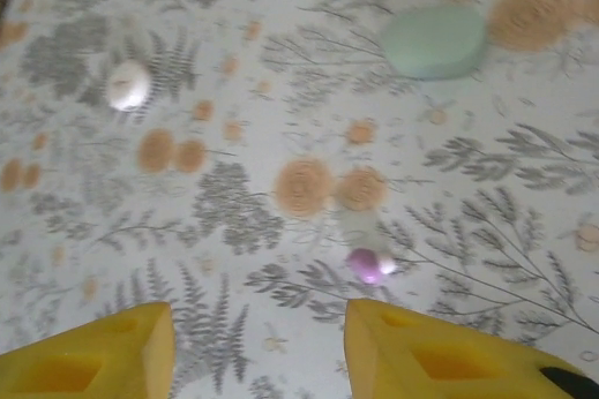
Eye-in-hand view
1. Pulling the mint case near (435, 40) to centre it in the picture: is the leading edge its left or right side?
left
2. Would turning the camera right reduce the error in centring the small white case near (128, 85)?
no
